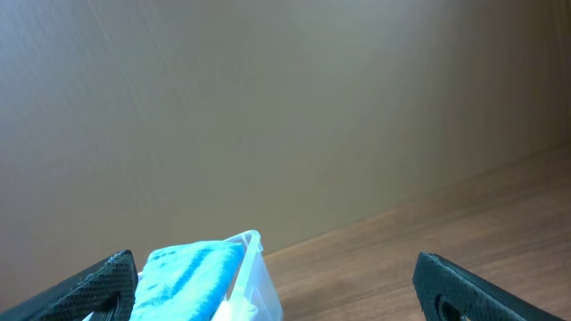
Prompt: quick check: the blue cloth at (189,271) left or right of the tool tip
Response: left

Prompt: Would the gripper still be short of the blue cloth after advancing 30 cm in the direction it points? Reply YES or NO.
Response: NO

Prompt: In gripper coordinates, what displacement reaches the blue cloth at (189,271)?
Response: left: 13.4 cm, down: 24.3 cm, forward: 23.3 cm

